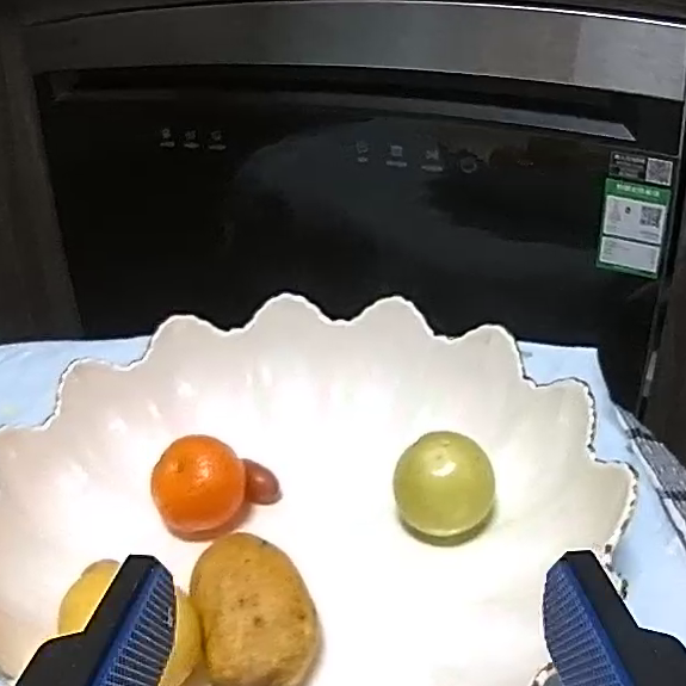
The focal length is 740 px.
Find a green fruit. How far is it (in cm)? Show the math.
Pixel: (444, 488)
Endpoints: (445, 431), (445, 545)
Apparent size = 545 - 431 = 114 px
Actual size: about 5.3 cm
Distance = focal length * actual size / apparent size = 740 * 5.3 / 114 = 34.4 cm
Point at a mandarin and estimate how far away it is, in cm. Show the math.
Pixel: (199, 484)
Endpoints: (150, 488), (247, 488)
Apparent size = 247 - 150 = 97 px
Actual size: about 4.6 cm
Distance = focal length * actual size / apparent size = 740 * 4.6 / 97 = 35.1 cm
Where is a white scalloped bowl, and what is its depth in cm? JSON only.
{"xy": [468, 673], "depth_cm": 26.6}
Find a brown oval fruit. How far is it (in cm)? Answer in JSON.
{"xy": [255, 619], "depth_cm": 26.6}
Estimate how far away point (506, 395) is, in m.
0.361
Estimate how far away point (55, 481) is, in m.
0.337
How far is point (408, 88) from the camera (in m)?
0.488
